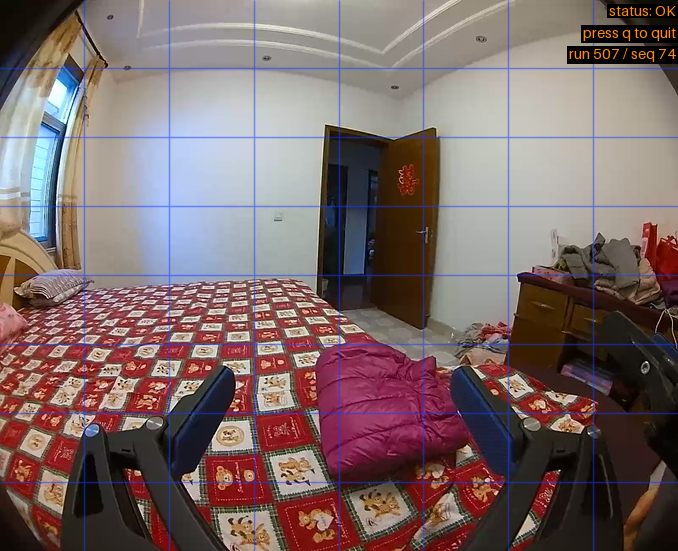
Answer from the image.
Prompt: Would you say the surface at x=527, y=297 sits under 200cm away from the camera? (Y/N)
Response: Y.

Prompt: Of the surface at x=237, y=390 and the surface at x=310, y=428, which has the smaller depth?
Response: The surface at x=310, y=428.

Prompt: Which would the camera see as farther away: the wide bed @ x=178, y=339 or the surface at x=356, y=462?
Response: The wide bed @ x=178, y=339.

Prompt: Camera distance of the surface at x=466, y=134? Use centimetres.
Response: 168.4cm.

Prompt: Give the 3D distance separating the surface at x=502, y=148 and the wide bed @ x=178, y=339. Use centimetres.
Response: 215.0cm.

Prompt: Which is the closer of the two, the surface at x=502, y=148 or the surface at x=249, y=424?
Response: The surface at x=249, y=424.

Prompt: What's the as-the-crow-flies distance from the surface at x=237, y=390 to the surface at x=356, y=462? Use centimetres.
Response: 32.4cm.

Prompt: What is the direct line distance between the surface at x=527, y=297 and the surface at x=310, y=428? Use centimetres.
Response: 113.6cm.

